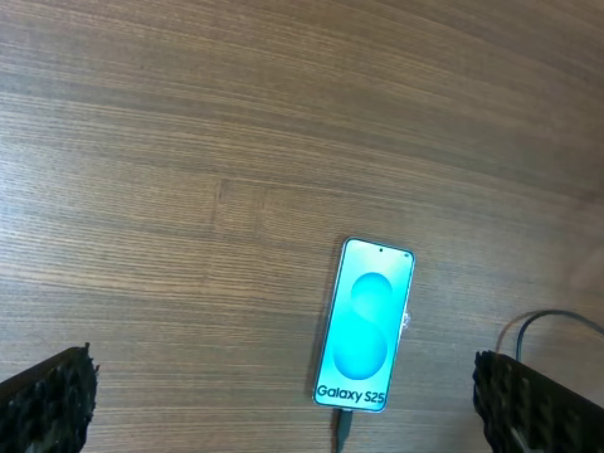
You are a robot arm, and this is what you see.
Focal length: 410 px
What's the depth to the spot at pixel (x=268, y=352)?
341mm.
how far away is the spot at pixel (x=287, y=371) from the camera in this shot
345mm.
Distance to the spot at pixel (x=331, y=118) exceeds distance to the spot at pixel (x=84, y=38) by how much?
60mm.
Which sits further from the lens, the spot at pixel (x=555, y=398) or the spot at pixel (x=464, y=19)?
The spot at pixel (x=464, y=19).
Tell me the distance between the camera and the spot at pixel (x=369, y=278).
361mm.
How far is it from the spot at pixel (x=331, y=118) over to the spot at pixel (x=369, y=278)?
145mm.
